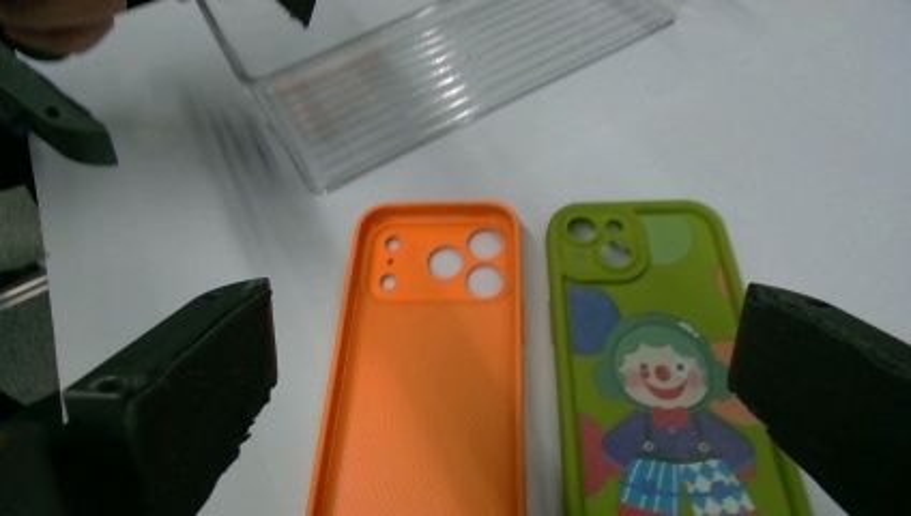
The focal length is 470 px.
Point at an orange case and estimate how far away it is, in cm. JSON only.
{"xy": [422, 439], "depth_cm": 17.8}
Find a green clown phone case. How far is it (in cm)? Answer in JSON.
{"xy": [671, 452], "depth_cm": 15.8}
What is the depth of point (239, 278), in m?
0.227
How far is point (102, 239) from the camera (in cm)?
24.9
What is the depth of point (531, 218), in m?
0.226
